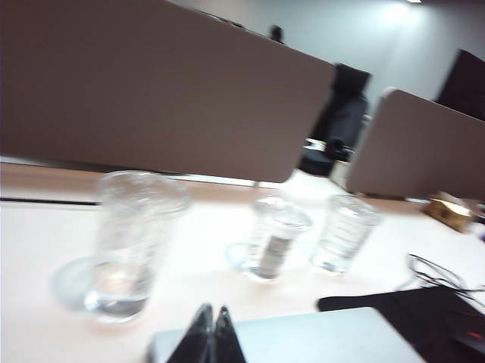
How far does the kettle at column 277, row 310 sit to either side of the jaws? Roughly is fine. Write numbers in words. Not in the image.
State whether the coffee cup at column 274, row 240 appears left or right of the gripper. Right.
